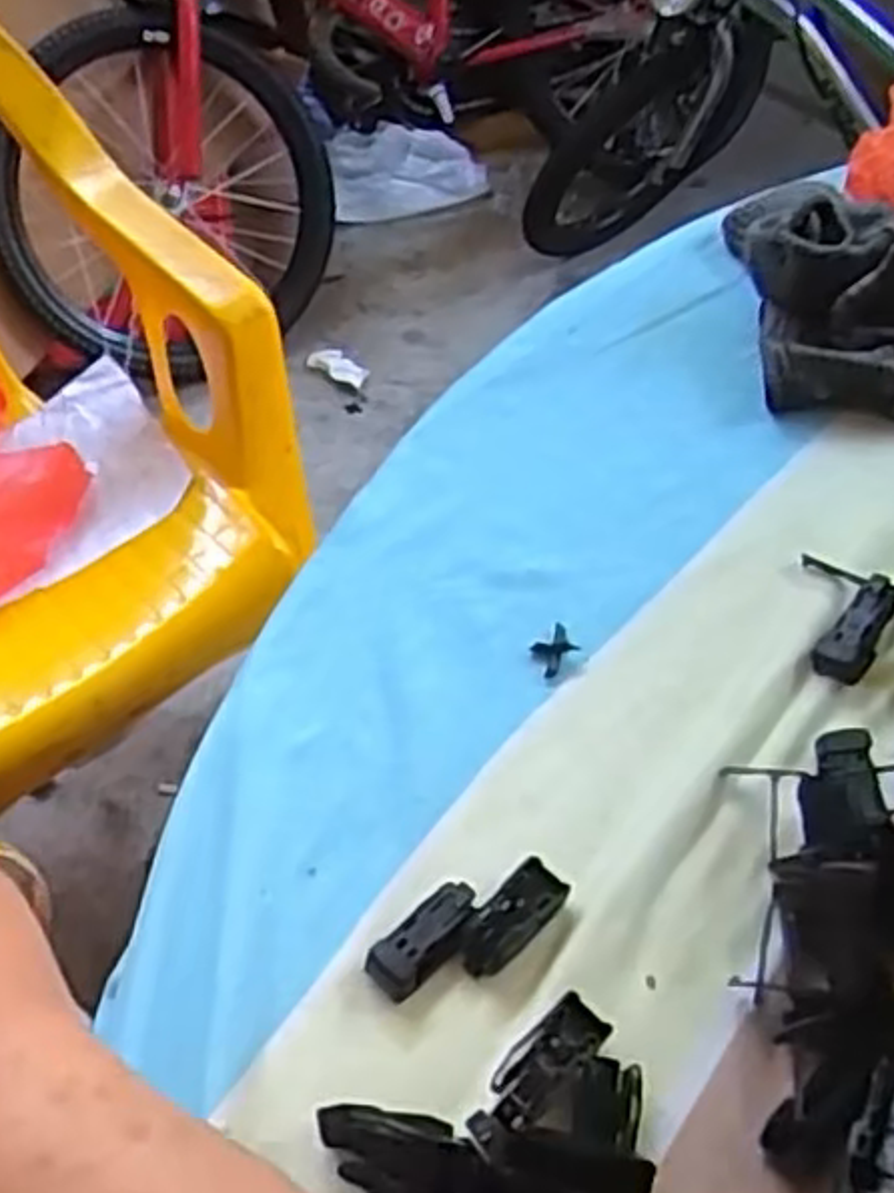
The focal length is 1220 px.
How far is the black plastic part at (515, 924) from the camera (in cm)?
46.5
